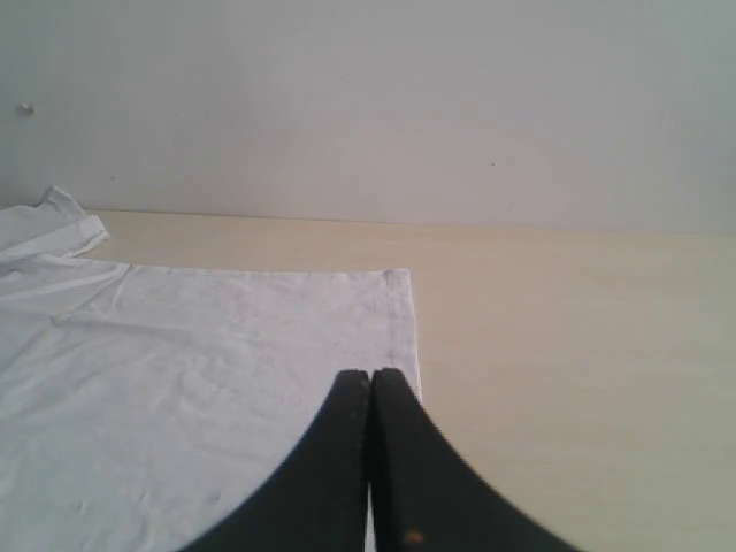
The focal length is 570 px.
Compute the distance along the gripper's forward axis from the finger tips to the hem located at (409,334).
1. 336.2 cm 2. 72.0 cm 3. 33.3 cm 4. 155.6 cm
3.
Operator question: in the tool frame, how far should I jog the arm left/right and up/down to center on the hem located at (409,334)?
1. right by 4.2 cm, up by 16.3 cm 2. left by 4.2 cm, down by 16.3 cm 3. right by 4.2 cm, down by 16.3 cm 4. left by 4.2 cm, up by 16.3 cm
3.
